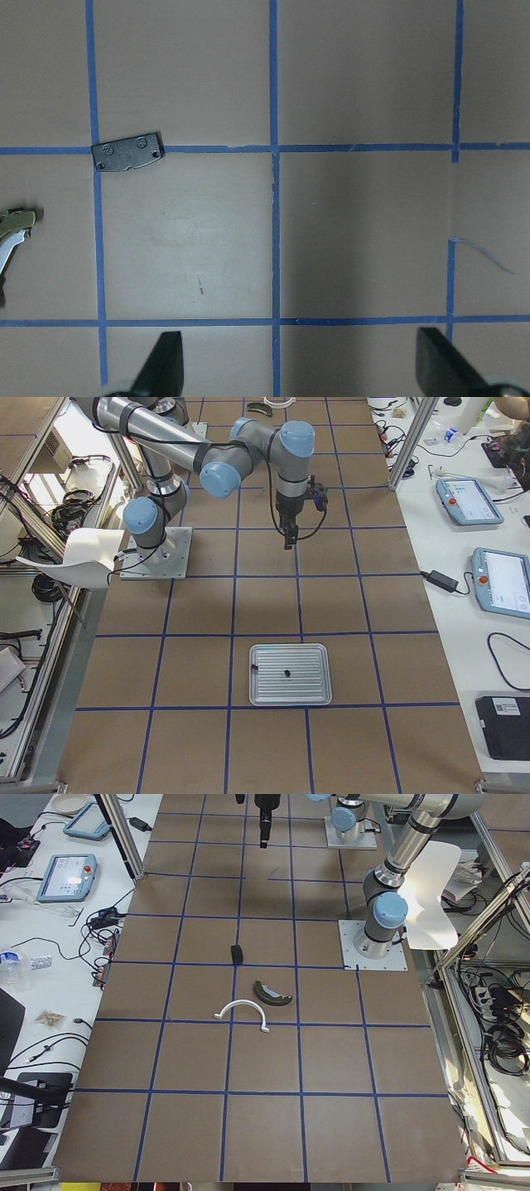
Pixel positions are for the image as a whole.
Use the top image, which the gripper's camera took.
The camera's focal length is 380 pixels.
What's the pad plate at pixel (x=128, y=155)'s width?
Around 4.1 cm, I'd say.
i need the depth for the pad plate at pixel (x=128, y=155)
50.6 cm, roughly.
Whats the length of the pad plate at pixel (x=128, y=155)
Roughly 9.3 cm.
